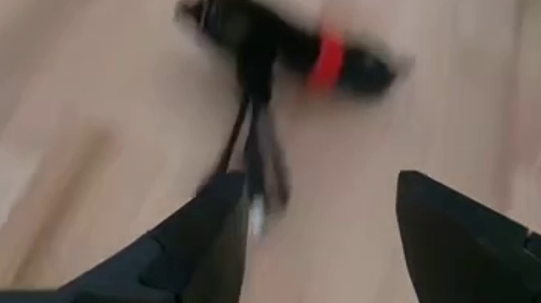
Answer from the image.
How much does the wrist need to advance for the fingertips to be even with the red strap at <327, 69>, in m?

Along where the gripper points, the separation between its tips and the red strap at <327, 69> is 0.135 m.

